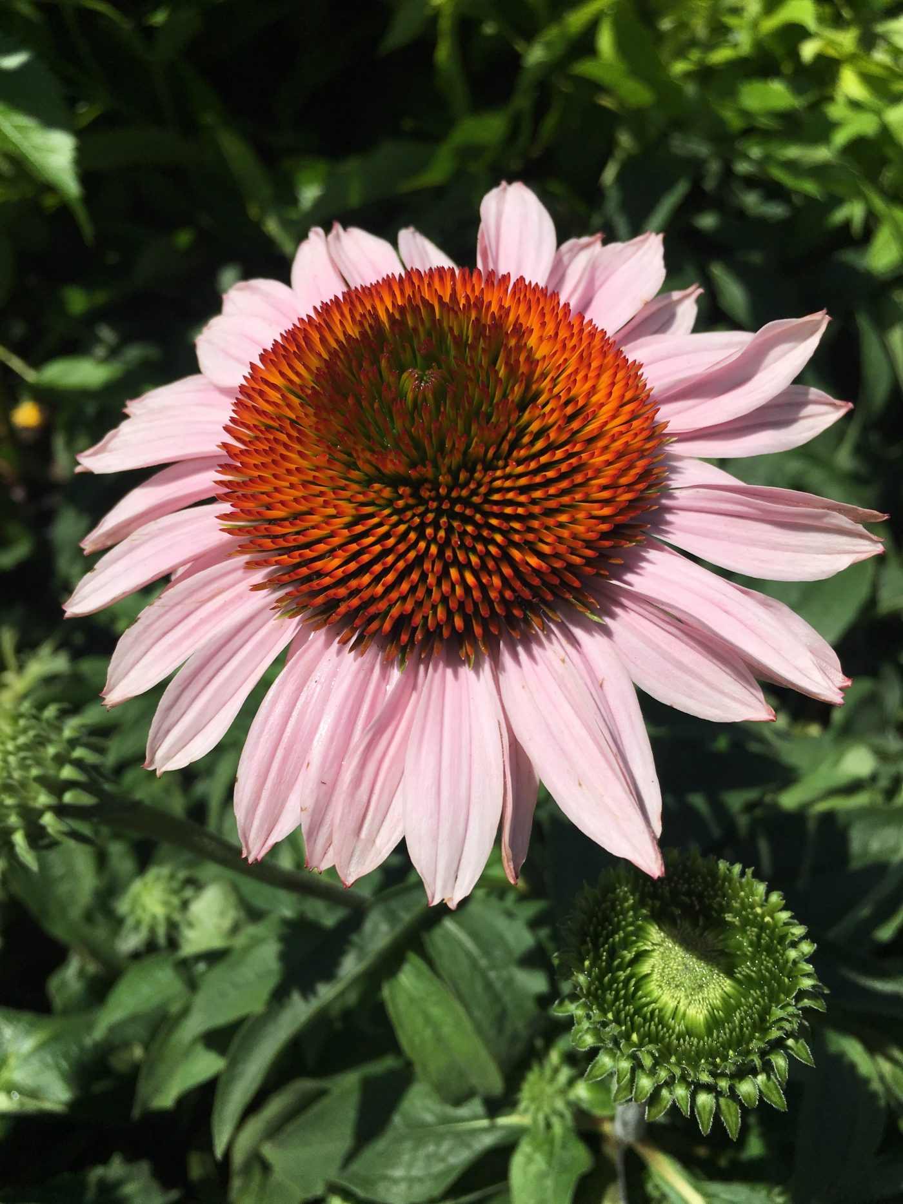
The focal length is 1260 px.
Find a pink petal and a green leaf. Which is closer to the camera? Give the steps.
Pink petal: pixel (573, 744), depth ≈ 11.5 cm
Green leaf: pixel (307, 1005), depth ≈ 14.6 cm
Comparison: 11.5 < 14.6
Closer to the camera: pink petal
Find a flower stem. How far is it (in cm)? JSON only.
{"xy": [222, 851], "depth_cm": 14.3}
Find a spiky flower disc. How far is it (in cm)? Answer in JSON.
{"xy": [442, 459], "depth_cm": 12.3}
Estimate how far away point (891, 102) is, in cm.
19.3
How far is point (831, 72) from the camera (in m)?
0.20
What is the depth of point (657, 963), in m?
0.12
